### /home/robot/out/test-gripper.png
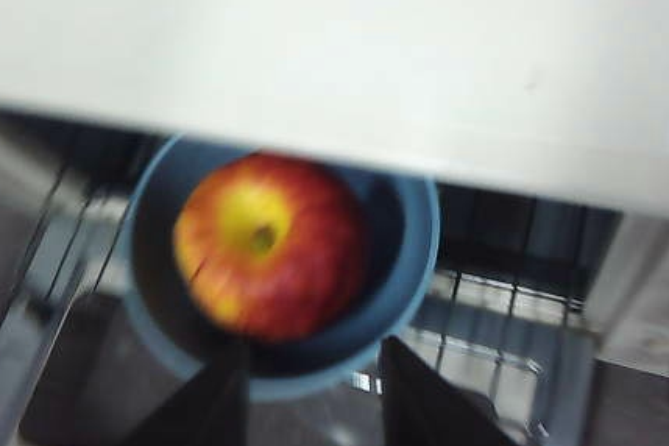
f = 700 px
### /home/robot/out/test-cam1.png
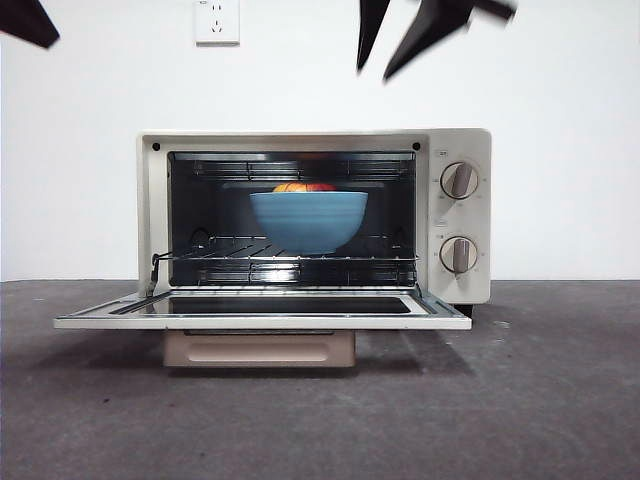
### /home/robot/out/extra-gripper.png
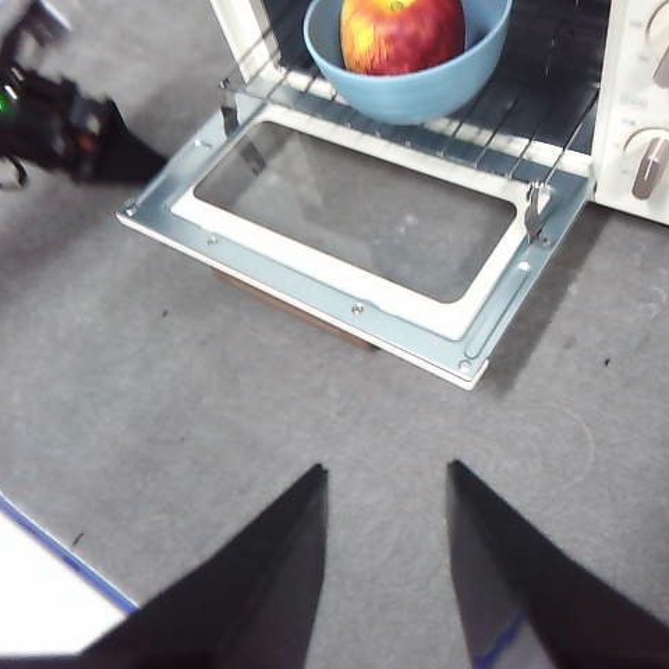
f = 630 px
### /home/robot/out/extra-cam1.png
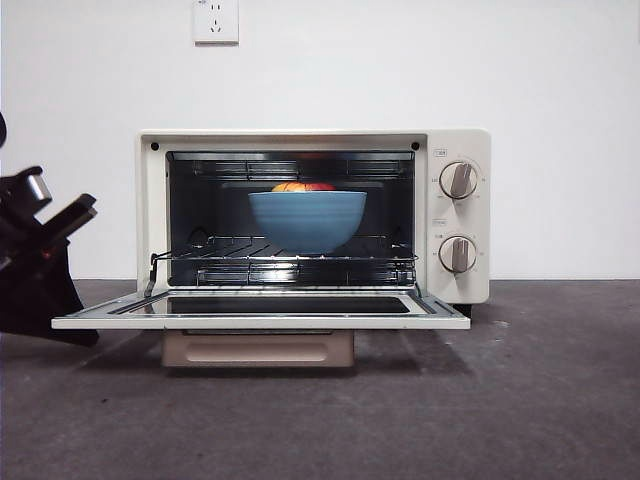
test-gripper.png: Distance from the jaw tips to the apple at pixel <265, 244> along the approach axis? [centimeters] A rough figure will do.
12 cm
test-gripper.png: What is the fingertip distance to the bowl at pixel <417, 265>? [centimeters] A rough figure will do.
13 cm
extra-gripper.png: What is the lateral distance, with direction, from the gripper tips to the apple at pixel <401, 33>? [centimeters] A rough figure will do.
Right 1 cm
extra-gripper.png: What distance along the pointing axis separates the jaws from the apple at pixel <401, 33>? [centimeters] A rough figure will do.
28 cm
